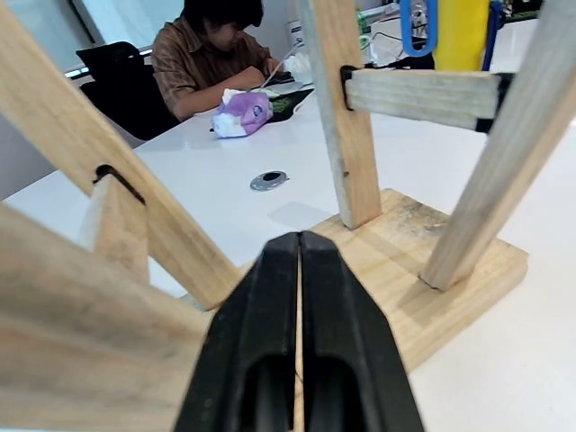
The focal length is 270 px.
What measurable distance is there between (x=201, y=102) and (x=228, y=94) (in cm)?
39.6

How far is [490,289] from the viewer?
17.3cm

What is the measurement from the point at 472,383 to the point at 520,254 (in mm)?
90

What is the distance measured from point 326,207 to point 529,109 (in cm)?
23.3

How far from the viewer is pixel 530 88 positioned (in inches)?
3.64

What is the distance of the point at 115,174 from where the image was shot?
0.153 metres

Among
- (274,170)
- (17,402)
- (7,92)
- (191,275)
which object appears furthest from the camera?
(274,170)

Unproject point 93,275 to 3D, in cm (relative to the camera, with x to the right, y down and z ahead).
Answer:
(-5.1, 1.2, 7.0)

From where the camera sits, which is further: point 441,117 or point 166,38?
point 166,38

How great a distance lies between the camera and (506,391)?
5.80 inches

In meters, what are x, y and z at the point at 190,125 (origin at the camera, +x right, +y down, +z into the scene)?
(-0.327, -0.336, 0.882)

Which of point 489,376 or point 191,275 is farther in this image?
point 191,275

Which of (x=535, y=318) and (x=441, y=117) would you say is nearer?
(x=441, y=117)

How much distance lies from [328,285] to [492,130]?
97 mm

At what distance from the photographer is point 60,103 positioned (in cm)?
13.4

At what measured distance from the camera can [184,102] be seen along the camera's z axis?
3.132 feet

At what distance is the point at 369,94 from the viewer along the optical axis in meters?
0.163

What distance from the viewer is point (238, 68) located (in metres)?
1.149

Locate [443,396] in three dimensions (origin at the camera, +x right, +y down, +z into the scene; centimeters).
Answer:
(8.5, 9.3, 15.3)

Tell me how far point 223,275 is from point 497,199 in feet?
0.578

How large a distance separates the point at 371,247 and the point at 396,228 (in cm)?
3.0

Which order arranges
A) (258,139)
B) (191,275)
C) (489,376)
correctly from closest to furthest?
(489,376) < (191,275) < (258,139)

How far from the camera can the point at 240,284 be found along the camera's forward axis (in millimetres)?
74
